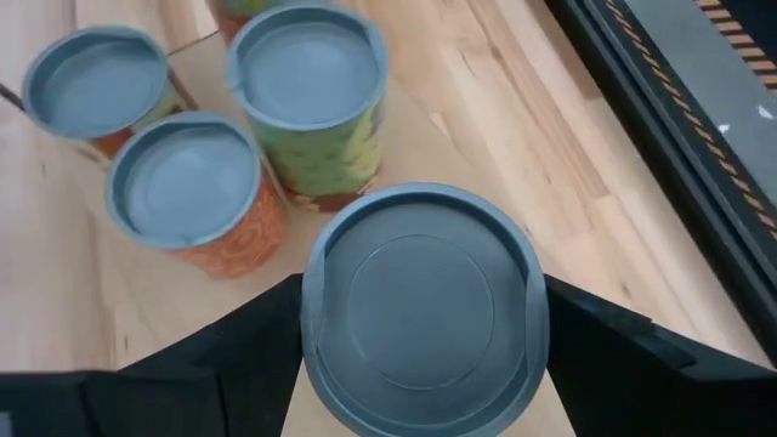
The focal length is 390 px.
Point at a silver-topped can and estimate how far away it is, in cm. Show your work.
Position in the image: (101, 89)
Edge pixels: (40, 126), (162, 52)
Apparent span = √((162 − 40)² + (126 − 52)²) = 143 px
Real span ≈ 6.4 cm
Depth = focal length × real span ÷ apparent span = 390 × 6.4 ÷ 143 = 17.5 cm
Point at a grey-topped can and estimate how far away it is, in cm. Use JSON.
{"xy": [427, 329], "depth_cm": 10.7}
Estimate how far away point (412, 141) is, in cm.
25.1
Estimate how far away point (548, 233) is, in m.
0.277
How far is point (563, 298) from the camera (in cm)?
8.7
